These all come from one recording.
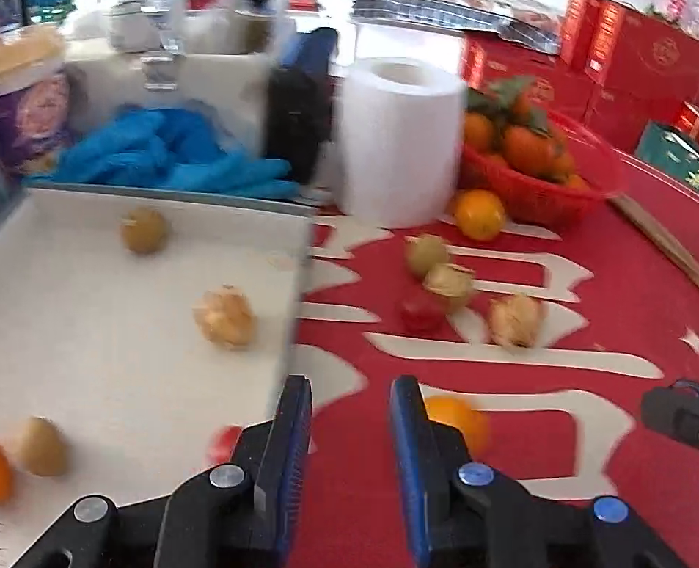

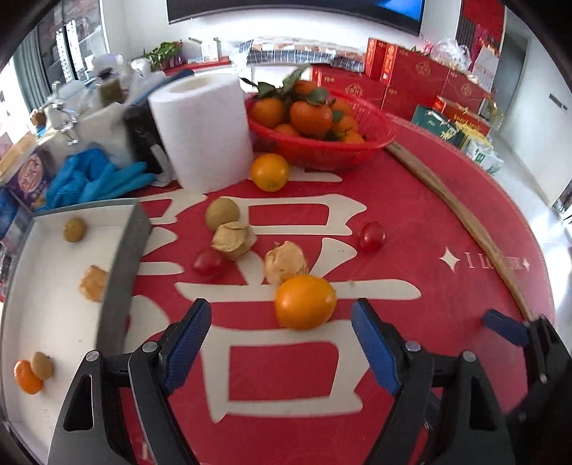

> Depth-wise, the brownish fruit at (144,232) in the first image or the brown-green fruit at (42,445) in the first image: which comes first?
The brown-green fruit.
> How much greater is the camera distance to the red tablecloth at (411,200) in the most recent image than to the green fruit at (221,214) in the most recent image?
1.7 inches.
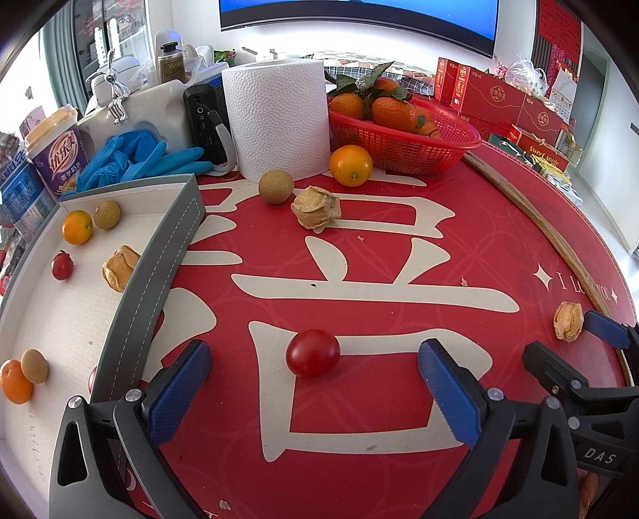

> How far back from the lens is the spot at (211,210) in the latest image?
6.9 inches.
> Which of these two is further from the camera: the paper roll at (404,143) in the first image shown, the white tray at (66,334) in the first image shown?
The paper roll.
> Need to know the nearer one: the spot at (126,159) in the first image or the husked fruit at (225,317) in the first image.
The husked fruit at (225,317) in the first image.
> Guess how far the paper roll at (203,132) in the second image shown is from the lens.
5.8 inches.
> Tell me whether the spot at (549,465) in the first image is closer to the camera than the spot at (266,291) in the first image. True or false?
True.
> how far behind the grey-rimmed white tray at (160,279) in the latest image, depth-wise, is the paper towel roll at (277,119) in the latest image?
1.1 inches.
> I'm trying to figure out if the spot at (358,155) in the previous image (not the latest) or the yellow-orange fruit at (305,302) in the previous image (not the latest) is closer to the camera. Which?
The yellow-orange fruit at (305,302) in the previous image (not the latest).
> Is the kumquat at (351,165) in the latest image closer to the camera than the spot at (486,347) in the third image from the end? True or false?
True.
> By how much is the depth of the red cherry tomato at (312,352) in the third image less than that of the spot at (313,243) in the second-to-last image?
3.0 inches.
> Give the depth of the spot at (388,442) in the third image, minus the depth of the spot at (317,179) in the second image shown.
-4.9 inches.
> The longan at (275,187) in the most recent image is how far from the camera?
6.3 inches.
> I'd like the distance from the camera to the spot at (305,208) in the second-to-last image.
7.5 inches.
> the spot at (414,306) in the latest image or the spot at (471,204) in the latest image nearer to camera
The spot at (414,306) in the latest image.
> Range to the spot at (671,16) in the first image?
50.7 inches.
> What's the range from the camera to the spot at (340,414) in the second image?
4.1 inches.
